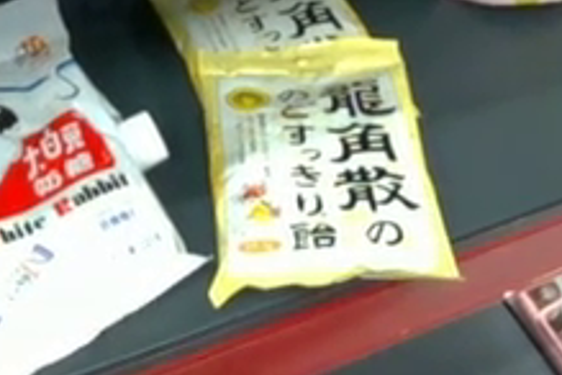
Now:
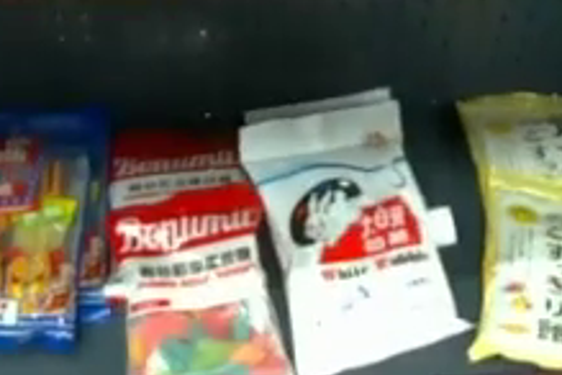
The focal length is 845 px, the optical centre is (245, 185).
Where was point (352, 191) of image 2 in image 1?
[5, 119]
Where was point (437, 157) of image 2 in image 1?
[132, 62]
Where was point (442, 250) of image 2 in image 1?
[150, 171]
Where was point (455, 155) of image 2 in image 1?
[156, 54]
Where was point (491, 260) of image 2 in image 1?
[218, 167]
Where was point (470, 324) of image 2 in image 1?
[206, 257]
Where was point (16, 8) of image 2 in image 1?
out of view
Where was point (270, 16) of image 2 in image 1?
out of view
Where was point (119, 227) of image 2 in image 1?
out of view
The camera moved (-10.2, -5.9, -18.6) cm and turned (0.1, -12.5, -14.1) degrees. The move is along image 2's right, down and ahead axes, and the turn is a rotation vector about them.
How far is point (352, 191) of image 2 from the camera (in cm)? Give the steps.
Match in image 1: (5, 119)
Lens distortion: small
Without the rotation = (5, 119) rotated by (-0.1, 12.5, 14.1) degrees = (216, 90)
Parallax in x = 216 - 352 = -136 px
Pixels from centre = 216 - 245 = -29 px
Depth = (focal length · move right - pixels from centre · move ahead) / parallax = (845 · (-10.2) - (-29) · (-18.6)) / (-136) = (-8619 - 539.4) / (-136) = -9158.4 / (-136) = 67.3 cm
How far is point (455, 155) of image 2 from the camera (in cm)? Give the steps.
Match in image 1: (156, 54)
Lens distortion: small
Without the rotation = (156, 54) rotated by (-0.1, 12.5, 14.1) degrees = (374, 60)
Parallax in y = 60 - 155 = -95 px
Pixels from centre = 60 - 185 = -125 px
Depth = (focal length · move down - pixels from centre · move ahead) / parallax = (845 · (-5.9) - (-125) · (-18.6)) / (-95) = (-4985.5 - 2325) / (-95) = -7310.5 / (-95) = 77.0 cm
